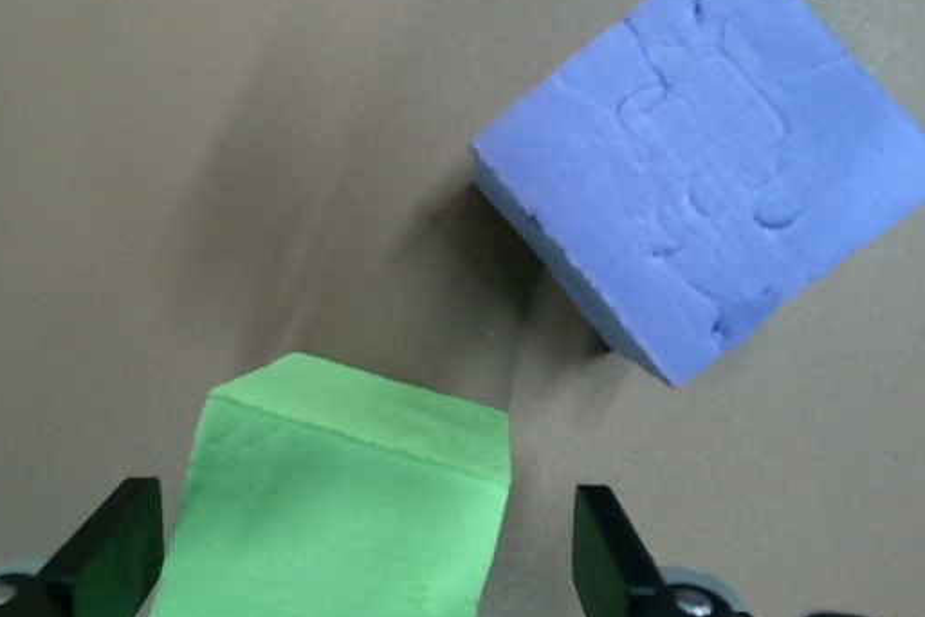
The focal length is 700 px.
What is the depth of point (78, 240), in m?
0.200
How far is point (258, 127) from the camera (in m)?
0.194
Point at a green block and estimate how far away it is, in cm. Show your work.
Location: (341, 511)
Opposite edges: (180, 507), (482, 583)
Size in pixels = sqrt((482 - 180)**2 + (583 - 507)**2) = 311 px
Actual size ~ 5.9 cm
Distance = focal length * actual size / size in pixels = 700 * 5.9 / 311 = 13.3 cm
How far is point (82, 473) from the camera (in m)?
0.199
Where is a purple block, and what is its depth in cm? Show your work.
Location: (702, 163)
Opposite edges: (601, 36), (803, 285)
Size in pixels = sqrt((803 - 601)**2 + (285 - 36)**2) = 321 px
Actual size ~ 5.7 cm
Distance = focal length * actual size / size in pixels = 700 * 5.7 / 321 = 12.4 cm
